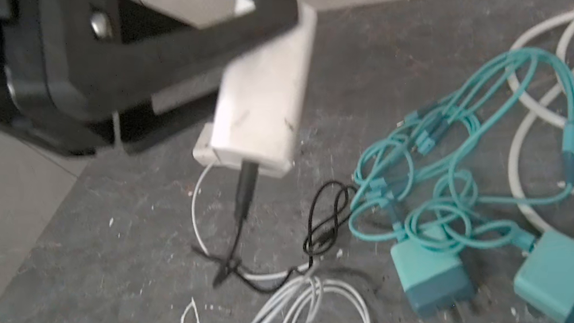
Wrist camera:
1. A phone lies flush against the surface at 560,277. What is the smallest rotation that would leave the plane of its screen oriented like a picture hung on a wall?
90°.
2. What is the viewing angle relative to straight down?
48°.
